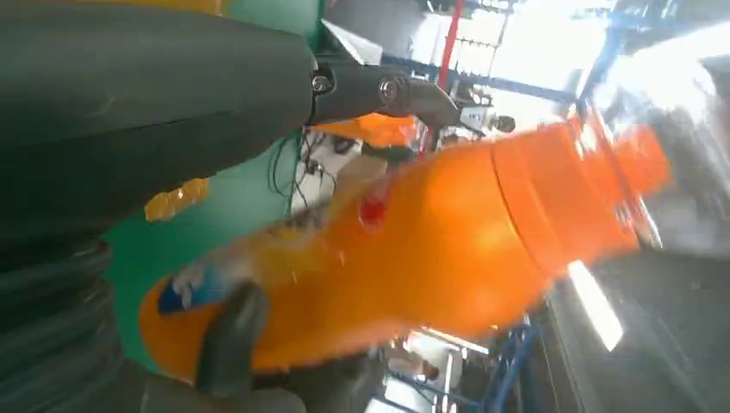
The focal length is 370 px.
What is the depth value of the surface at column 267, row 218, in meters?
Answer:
0.900 meters.
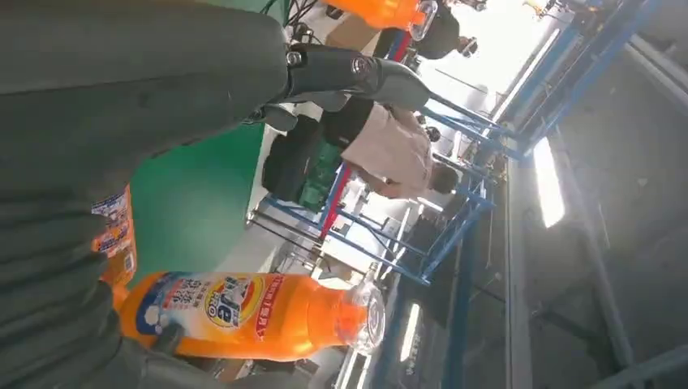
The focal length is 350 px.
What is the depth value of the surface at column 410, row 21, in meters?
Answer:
0.641 meters.
